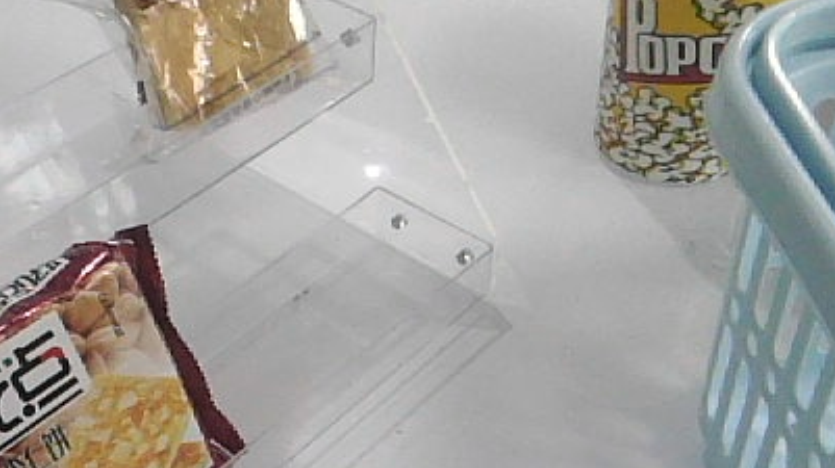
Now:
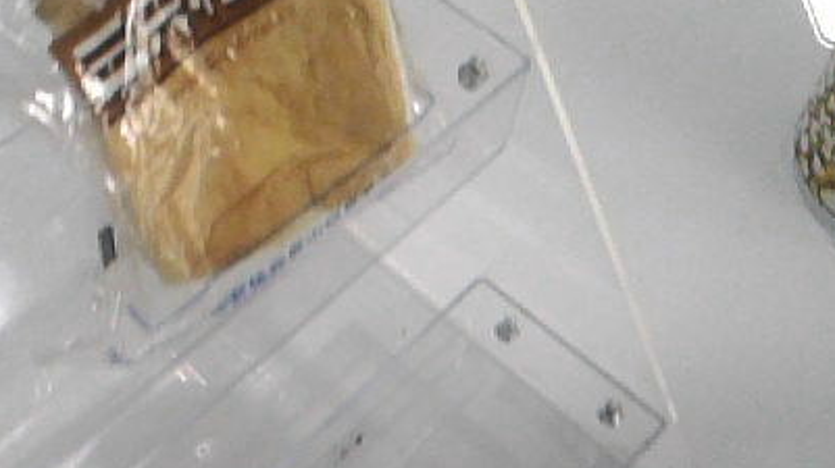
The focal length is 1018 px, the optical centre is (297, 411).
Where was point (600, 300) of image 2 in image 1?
[467, 218]
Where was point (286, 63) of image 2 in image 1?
[235, 3]
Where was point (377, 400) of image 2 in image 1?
[321, 275]
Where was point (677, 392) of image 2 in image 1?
[517, 260]
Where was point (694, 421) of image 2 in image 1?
[527, 274]
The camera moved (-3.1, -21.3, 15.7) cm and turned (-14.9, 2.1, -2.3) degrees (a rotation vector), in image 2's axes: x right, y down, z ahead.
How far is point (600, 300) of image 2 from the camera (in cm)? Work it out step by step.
In image 1: (467, 218)
Lens distortion: small
Without the rotation = (467, 218) rotated by (14.9, -2.1, 2.3) degrees = (456, -68)
Shift in y = -68 - 300 = -368 px
Pixels from centre = -68 - 411 = -479 px
Depth = (focal length * move down - pixels from centre * move ahead) / shift = (1018 * (-21.3) - (-479) * 15.7) / (-368) = (-21683.4 - (-7520.3)) / (-368) = -14163.1 / (-368) = 38.5 cm
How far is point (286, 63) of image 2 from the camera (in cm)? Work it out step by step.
In image 1: (235, 3)
Lens distortion: small
Without the rotation = (235, 3) rotated by (14.9, -2.1, 2.3) degrees = (209, -354)
Shift in y = -354 - 63 = -417 px
Pixels from centre = -354 - 411 = -765 px
Depth = (focal length * move down - pixels from centre * move ahead) / shift = (1018 * (-21.3) - (-765) * 15.7) / (-417) = (-21683.4 - (-12010.5)) / (-417) = -9672.9 / (-417) = 23.2 cm
